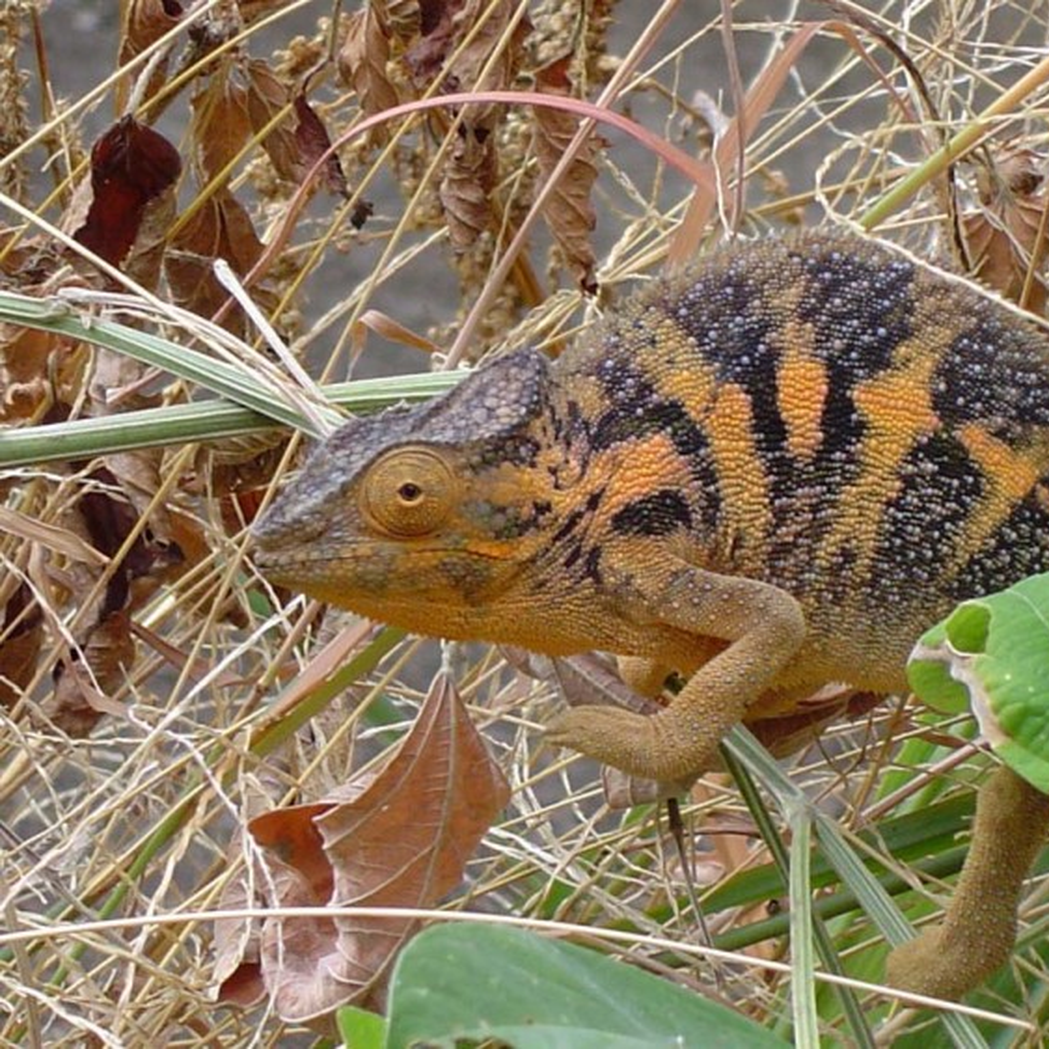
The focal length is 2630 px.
**What distance is the spot at pixel <349, 476> from the camera at?
(A) 23.0 cm
(B) 155.7 cm
(C) 43.5 cm
(D) 82.3 cm**
(C) 43.5 cm

**What distance is the spot at pixel <449, 817> from the camera at?
(A) 43.1 cm
(B) 13.2 cm
(C) 23.8 cm
(D) 7.3 cm**
(A) 43.1 cm

**What distance is the curled dry leaf located at <373, 858> from the camera at?
(A) 26.1 cm
(B) 42.9 cm**
(B) 42.9 cm

